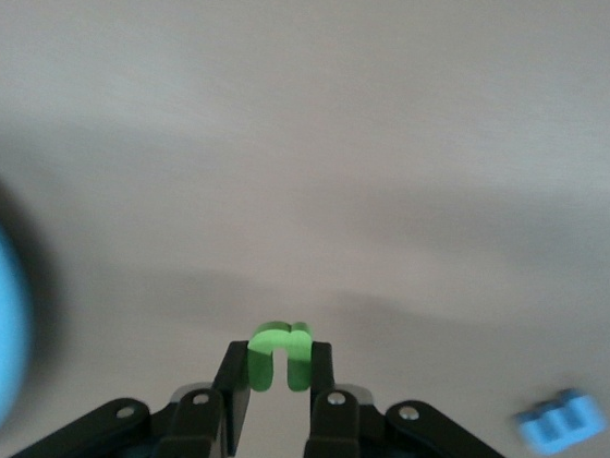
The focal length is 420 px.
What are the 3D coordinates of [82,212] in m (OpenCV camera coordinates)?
(-0.124, -0.009, 0.234)

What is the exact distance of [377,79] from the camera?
0.695 feet

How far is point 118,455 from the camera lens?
0.342ft

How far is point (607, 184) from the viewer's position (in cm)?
21.3

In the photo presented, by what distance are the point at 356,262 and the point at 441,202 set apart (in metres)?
0.055

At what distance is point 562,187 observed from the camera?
0.704 ft

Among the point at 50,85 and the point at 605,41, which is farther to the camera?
the point at 50,85

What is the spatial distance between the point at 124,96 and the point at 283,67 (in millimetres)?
86

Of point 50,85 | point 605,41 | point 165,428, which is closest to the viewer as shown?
point 165,428

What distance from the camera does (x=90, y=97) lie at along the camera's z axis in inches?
8.78

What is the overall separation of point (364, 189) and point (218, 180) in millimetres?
78

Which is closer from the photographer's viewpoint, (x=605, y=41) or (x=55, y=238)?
(x=605, y=41)

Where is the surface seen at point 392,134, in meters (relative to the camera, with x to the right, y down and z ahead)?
(0.045, -0.048, 0.216)

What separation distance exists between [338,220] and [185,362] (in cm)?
12.1

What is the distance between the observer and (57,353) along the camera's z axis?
248mm

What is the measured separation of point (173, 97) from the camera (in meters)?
0.220

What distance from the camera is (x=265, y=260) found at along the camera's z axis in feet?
0.760
